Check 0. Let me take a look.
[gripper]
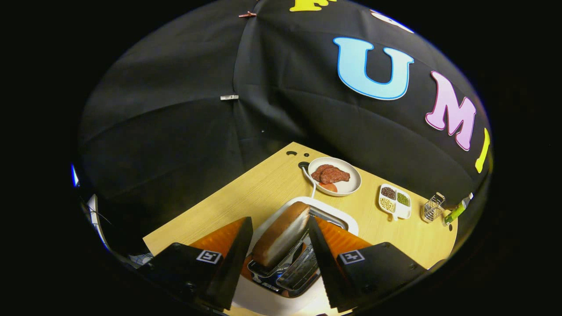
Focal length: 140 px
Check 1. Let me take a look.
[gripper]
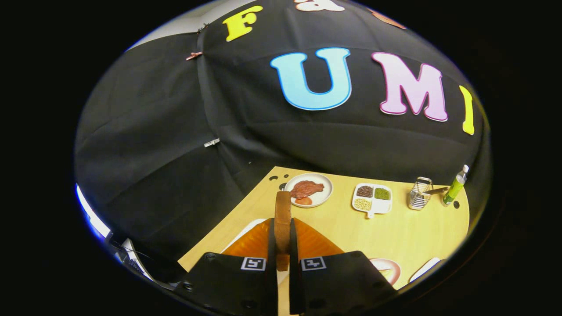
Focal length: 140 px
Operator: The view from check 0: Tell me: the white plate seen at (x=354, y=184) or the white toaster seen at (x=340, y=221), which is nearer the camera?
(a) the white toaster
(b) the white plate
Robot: a
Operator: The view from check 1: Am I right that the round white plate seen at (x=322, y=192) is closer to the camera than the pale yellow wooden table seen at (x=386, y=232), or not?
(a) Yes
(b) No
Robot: b
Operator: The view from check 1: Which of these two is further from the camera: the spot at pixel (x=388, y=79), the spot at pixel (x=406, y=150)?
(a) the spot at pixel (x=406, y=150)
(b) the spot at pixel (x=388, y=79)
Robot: a
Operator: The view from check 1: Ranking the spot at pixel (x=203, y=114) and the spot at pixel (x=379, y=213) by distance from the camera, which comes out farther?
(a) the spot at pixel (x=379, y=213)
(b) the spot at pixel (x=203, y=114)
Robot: b
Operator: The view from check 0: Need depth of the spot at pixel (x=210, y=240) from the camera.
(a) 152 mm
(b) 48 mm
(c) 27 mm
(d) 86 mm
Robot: d
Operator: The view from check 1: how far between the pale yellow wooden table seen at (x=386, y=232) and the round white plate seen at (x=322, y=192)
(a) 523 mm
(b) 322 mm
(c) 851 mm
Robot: b
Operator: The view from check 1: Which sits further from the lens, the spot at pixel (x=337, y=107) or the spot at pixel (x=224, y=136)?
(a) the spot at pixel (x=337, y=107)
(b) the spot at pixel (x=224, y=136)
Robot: b
